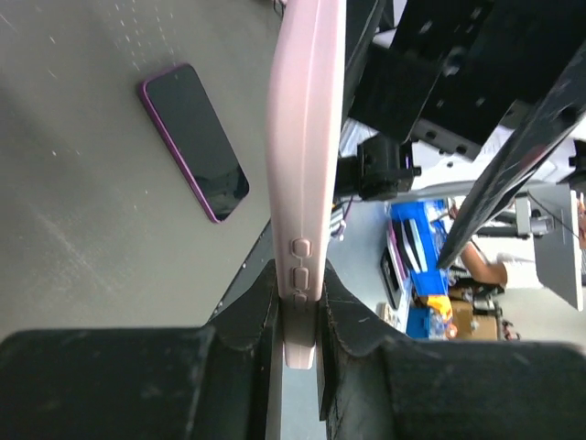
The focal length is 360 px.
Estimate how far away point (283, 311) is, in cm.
10.8
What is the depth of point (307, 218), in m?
0.09
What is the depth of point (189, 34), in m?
0.35
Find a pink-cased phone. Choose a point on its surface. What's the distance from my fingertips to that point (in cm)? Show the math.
Where the fingertips would meet: pixel (299, 266), depth ~ 14.9 cm
Pink-cased phone: pixel (304, 116), depth ~ 7.0 cm
Forward = object depth - fingertip depth = 7.0 - 14.9 = -7.9 cm
Right of the fingertips ~ 0.0 cm
Down from the fingertips ~ -3.9 cm
Straight-line distance = sqrt(forward**2 + right**2 + down**2) = sqrt((-7.9)**2 + 0.0**2 + (-3.9)**2) = 8.8 cm
